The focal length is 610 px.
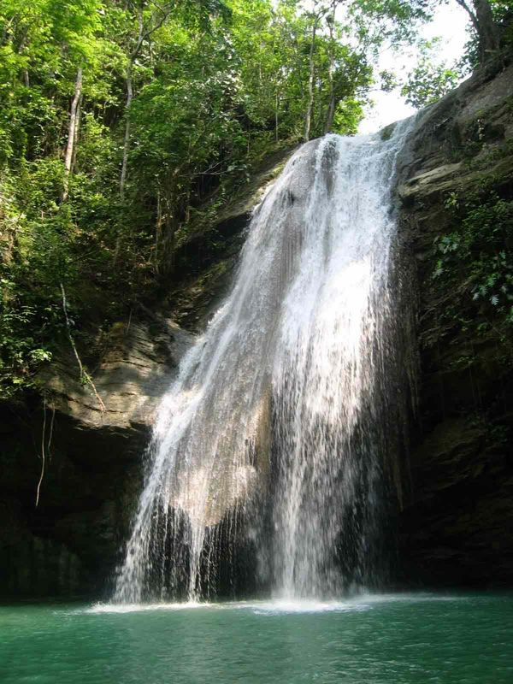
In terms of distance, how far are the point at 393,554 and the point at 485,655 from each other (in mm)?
5165

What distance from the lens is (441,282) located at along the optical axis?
10.4 meters

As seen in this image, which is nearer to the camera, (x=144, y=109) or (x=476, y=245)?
(x=476, y=245)

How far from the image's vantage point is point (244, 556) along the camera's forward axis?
9.64m

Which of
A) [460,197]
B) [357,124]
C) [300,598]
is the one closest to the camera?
[300,598]

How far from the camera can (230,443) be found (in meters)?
10.7

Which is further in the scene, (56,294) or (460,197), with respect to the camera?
(56,294)

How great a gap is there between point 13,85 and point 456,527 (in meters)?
15.2

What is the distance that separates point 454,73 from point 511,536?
20.7 metres

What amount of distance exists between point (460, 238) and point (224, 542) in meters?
6.35

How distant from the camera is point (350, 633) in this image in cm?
609

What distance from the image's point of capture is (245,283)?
47.3 feet

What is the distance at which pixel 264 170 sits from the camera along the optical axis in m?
17.7

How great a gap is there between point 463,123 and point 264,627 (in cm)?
1027

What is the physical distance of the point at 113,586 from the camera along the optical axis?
36.0 feet

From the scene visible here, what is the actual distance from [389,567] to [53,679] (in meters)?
6.70

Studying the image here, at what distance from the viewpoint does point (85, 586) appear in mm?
11500

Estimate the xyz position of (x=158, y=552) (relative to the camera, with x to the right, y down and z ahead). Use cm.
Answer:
(-167, 359, 1033)

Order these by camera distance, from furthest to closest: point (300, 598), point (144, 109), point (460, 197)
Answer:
1. point (144, 109)
2. point (460, 197)
3. point (300, 598)

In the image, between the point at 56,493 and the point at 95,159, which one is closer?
the point at 56,493

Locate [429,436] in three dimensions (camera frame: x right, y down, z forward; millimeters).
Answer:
(2858, 1559, 10008)

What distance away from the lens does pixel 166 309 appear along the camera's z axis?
596 inches

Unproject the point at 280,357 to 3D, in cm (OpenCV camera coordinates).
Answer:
(46, 30, 1138)
